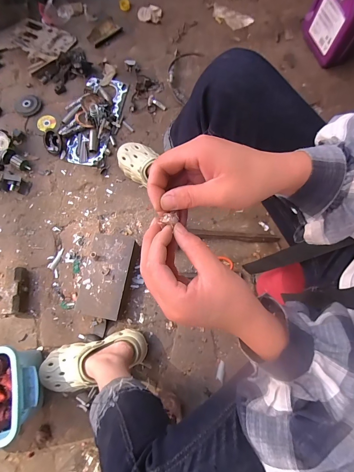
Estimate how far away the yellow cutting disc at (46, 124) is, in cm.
90.1
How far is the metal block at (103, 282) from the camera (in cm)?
75.4
